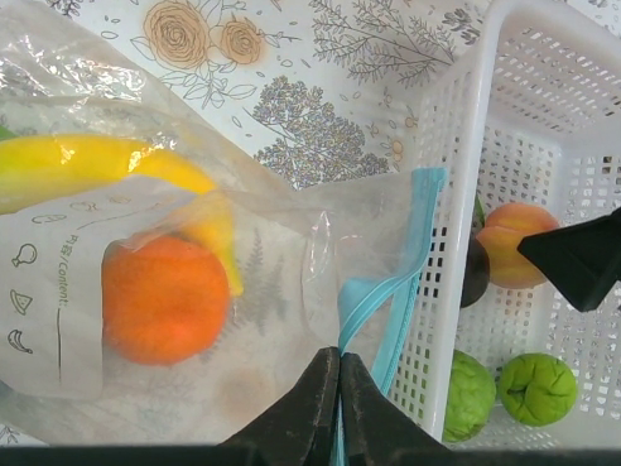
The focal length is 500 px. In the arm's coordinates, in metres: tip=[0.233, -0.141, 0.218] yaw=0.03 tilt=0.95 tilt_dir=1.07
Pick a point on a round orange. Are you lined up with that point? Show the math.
Round orange: at (167, 291)
Going straight down, the gripper lands at: (191, 313)
Gap right in the image: about -0.013 m
Gap up in the image: about 0.012 m
Image right, in the arm's axes = (cos(yaw), sin(yaw)) = (cos(0.03), sin(0.03)) = (1.000, 0.030)
Image up, in the arm's axes = (-sin(yaw), cos(yaw)) = (-0.030, 1.000)
Move = gap right * image right + gap up * image up = -0.013 * (1.000, 0.030) + 0.012 * (-0.030, 1.000) = (-0.013, 0.012) m
Goal = tip + move = (0.233, -0.141) + (-0.013, 0.012) = (0.220, -0.129) m
Length of the move = sqrt((-0.013)^2 + 0.012^2) = 0.018 m
Lined up (within 0.02 m)? 0.018 < 0.02, so yes
